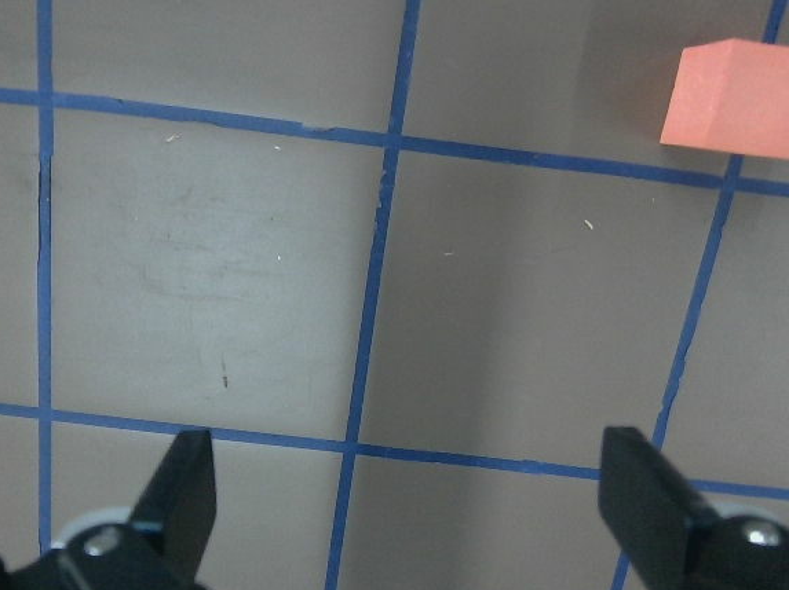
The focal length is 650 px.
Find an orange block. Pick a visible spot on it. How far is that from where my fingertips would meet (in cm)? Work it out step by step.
Where the fingertips would meet: at (405, 440), depth ~ 15.9 cm
Orange block: at (729, 103), depth ~ 38.2 cm
Forward = object depth - fingertip depth = 38.2 - 15.9 = 22.3 cm
Right of the fingertips ~ 20.8 cm
Down from the fingertips ~ -14.6 cm
Distance = sqrt(forward**2 + right**2 + down**2) = sqrt(22.3**2 + 20.8**2 + (-14.6)**2) = 33.8 cm
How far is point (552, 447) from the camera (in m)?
0.509
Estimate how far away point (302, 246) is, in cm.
46.5
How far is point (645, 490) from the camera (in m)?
0.121
